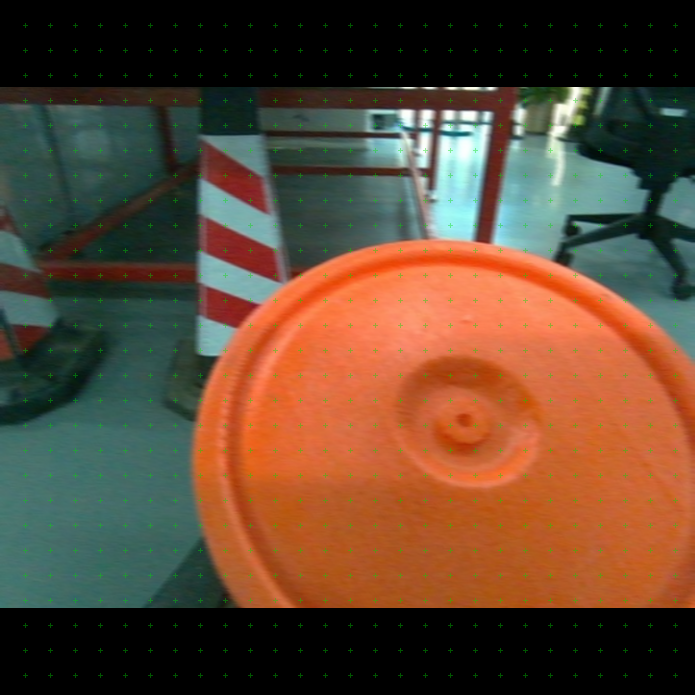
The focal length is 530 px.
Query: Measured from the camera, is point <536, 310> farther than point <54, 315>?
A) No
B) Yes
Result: A) No
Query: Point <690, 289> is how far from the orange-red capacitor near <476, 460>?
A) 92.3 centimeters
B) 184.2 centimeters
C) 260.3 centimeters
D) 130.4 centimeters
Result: B) 184.2 centimeters
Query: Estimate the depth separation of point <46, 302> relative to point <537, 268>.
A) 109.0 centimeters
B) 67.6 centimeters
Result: A) 109.0 centimeters
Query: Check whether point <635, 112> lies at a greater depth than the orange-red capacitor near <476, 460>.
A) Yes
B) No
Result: A) Yes
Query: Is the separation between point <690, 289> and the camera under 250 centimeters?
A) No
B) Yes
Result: B) Yes
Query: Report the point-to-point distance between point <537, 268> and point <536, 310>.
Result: 0.5 centimeters
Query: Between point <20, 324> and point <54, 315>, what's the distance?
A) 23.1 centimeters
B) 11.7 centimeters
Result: B) 11.7 centimeters
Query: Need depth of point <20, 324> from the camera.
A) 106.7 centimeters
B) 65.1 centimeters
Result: A) 106.7 centimeters
